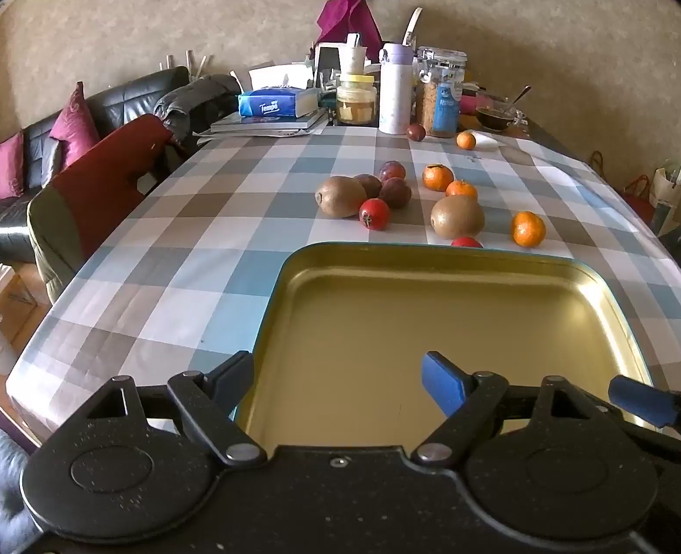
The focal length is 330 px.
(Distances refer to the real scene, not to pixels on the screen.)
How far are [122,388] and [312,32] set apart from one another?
72.29 inches

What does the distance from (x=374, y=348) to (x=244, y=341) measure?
10.1 cm

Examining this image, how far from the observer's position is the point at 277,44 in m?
1.407

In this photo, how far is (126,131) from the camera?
1.656ft

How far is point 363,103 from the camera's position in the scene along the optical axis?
629mm

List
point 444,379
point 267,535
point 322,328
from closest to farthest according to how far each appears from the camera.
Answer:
point 267,535
point 444,379
point 322,328

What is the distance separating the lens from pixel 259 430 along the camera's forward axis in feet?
0.620

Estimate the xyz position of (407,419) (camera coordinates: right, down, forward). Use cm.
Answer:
(4.4, 9.4, 19.7)

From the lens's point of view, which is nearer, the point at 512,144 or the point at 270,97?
the point at 512,144

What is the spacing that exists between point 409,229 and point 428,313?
0.128 meters

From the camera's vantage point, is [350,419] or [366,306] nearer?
[350,419]

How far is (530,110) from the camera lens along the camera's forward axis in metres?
1.436

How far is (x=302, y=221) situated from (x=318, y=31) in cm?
156.2

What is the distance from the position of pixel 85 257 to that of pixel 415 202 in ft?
1.589

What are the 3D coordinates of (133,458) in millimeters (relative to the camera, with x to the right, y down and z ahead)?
(-43, 38, 50)

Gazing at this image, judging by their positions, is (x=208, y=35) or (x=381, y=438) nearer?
(x=381, y=438)

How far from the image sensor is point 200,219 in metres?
0.382

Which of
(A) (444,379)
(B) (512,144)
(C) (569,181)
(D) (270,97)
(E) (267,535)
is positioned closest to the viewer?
(E) (267,535)

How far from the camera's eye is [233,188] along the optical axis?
44.4cm

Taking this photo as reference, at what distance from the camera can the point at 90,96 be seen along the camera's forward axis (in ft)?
5.152

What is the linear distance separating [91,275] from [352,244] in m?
0.313

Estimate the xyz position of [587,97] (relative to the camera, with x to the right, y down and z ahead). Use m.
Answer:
(1.459, -1.065, 1.272)

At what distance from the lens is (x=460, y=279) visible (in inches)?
11.41
